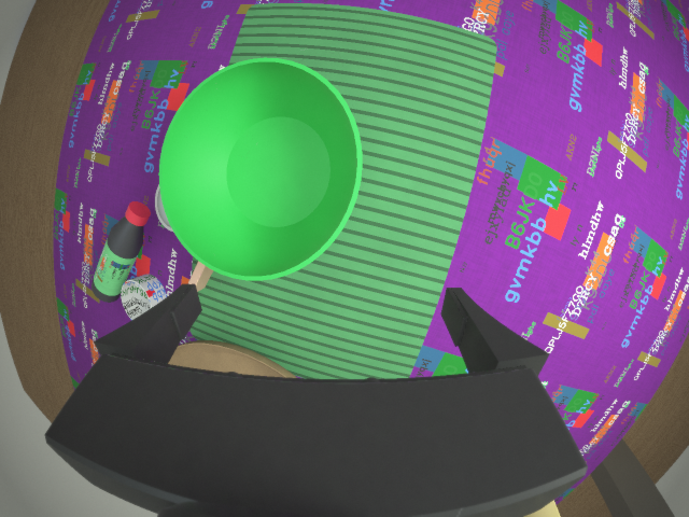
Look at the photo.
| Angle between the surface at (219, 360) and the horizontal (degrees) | 0 |
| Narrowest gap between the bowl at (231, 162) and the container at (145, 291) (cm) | 12.8 |
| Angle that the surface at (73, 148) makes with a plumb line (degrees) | 90 |
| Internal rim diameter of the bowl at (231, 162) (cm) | 17.1 |
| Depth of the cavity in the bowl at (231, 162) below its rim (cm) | 6.5 |
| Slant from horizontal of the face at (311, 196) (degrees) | 0 |
